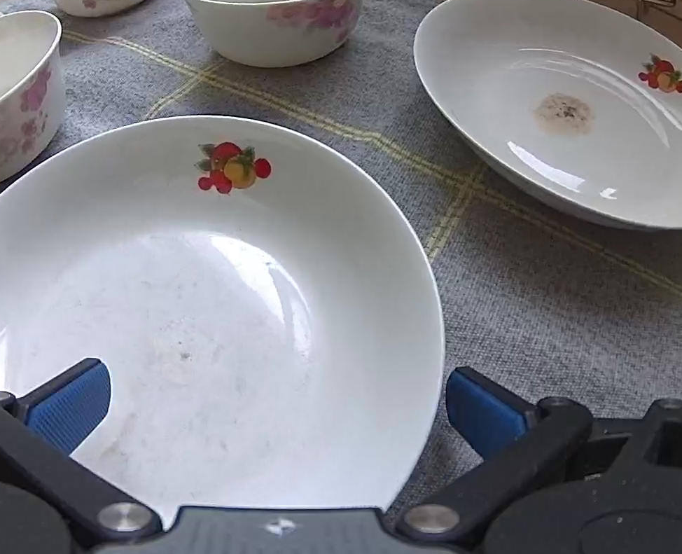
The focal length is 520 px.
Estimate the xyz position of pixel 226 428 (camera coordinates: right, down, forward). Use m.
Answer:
(-0.035, 0.048, 0.156)

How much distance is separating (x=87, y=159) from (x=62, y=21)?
0.205 m

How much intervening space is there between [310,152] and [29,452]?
0.479 ft

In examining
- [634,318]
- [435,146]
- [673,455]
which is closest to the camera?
[673,455]

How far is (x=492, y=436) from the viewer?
0.364 ft

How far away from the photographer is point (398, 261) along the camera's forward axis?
16.2 cm

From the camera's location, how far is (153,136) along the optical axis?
194mm

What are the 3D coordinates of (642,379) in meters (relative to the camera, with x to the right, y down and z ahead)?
(0.114, 0.040, 0.170)

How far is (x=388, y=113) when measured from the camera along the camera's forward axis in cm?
24.0

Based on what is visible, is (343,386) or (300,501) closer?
(300,501)

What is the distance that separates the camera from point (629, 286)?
0.189m

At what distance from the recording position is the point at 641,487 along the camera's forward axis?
56 millimetres

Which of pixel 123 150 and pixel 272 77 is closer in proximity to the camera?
pixel 123 150

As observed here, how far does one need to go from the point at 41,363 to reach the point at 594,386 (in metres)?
0.198

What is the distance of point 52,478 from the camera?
0.059 metres

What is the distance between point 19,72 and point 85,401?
21.3 centimetres

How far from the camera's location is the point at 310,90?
251 mm

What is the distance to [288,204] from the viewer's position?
19.1 cm

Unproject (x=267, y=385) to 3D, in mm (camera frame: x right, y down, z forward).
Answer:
(-23, 35, 164)

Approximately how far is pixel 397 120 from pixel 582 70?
4.83 inches

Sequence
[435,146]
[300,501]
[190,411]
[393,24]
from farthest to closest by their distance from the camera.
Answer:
[393,24]
[435,146]
[190,411]
[300,501]

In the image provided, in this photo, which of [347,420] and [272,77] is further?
[272,77]

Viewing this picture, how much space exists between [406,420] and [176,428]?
0.073 m
